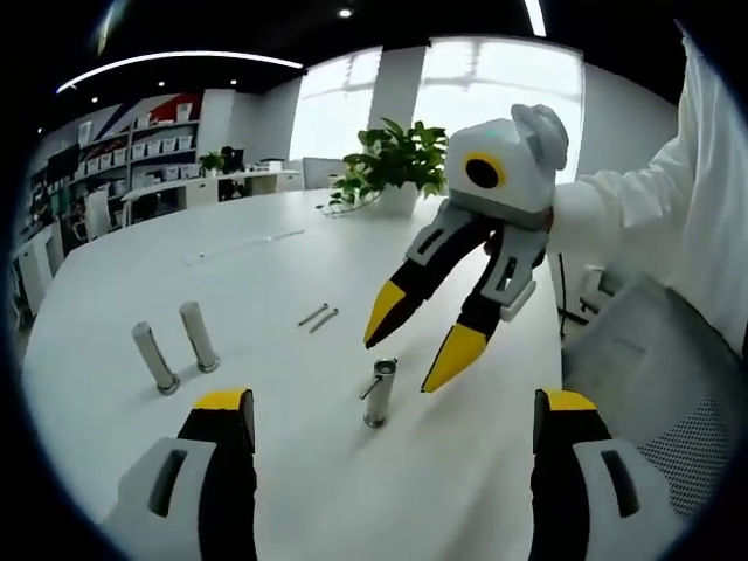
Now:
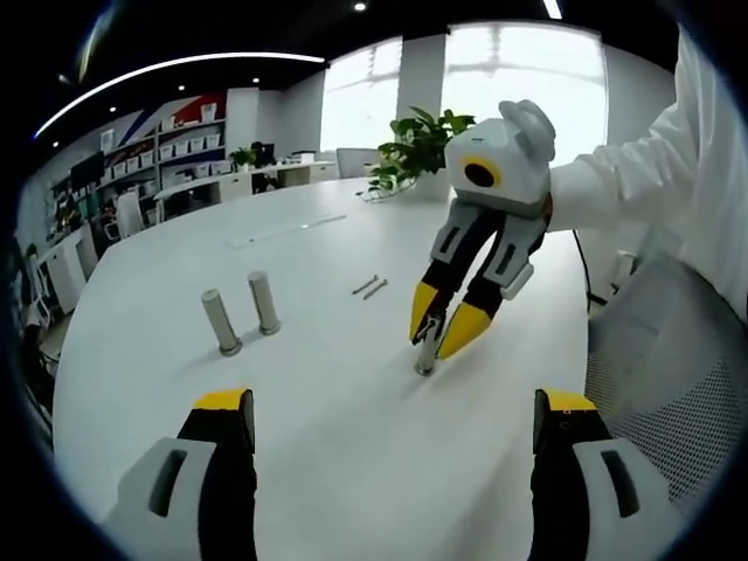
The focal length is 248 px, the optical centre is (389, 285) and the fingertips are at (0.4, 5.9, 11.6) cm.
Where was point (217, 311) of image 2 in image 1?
[149, 346]
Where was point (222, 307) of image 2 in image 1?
[154, 342]
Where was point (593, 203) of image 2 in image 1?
[596, 228]
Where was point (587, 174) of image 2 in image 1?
[591, 197]
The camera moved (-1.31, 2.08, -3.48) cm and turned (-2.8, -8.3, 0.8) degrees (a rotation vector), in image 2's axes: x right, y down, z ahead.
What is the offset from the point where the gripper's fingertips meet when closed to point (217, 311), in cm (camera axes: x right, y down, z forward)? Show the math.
Same point in image 1: (149, 346)
Lens distortion: too large to triangulate
Depth ≈ 18.2 cm
Right of the camera ≈ -15.3 cm
Down from the camera ≈ 2.4 cm
From the fingertips = (right, down, depth) - fingertips = (-15.3, 2.4, 18.2) - (0.4, 5.9, 11.6) = (-15.7, -3.5, 6.6) cm
Would the fingertips close on that exact spot? no
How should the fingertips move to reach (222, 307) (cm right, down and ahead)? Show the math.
Same point in image 1: (154, 342)
Lens distortion: too large to triangulate
Depth ≈ 18.8 cm
Right of the camera ≈ -15.2 cm
Down from the camera ≈ 2.1 cm
From the fingertips = (right, down, depth) - fingertips = (-15.2, 2.1, 18.8) - (0.4, 5.9, 11.6) = (-15.6, -3.8, 7.2) cm
Would the fingertips close on that exact spot? no
